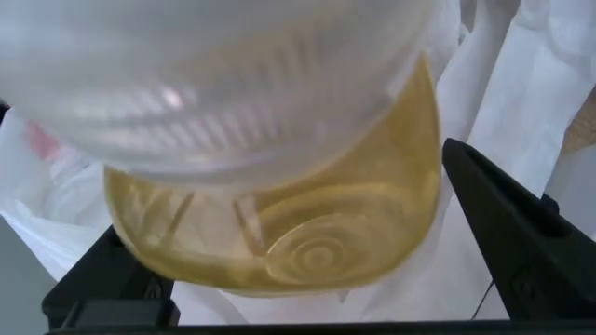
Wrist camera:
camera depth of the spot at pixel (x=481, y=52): 7.3 in
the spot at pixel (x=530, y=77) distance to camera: 6.4 in
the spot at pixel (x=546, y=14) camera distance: 6.6 in
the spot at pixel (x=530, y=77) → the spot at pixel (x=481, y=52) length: 1.3 in
